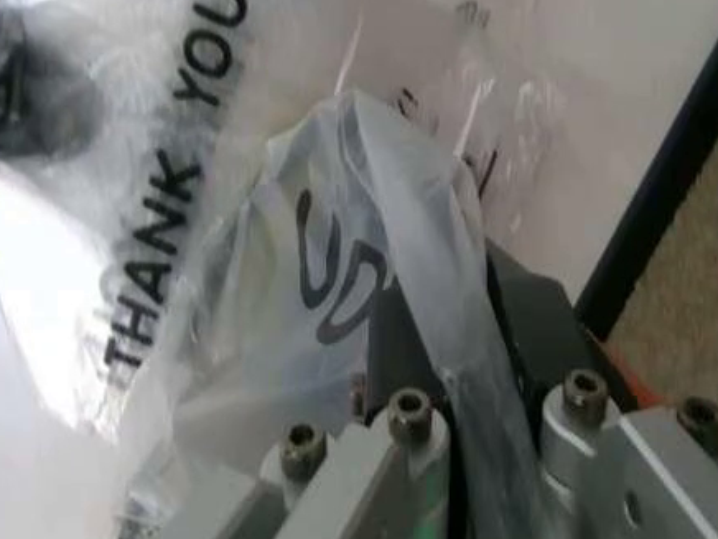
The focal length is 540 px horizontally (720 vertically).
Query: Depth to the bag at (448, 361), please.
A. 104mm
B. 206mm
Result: A
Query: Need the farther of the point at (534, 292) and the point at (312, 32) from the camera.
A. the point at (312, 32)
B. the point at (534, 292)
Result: A
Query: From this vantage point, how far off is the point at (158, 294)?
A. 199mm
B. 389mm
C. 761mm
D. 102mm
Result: B
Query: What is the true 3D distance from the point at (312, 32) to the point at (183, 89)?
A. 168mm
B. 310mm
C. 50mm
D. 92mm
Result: D
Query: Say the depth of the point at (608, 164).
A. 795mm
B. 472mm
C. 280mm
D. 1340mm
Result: B
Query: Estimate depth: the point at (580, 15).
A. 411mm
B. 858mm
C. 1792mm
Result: A
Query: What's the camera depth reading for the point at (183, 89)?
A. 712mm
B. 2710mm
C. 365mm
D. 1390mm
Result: C
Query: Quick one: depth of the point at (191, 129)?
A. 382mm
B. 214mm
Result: A
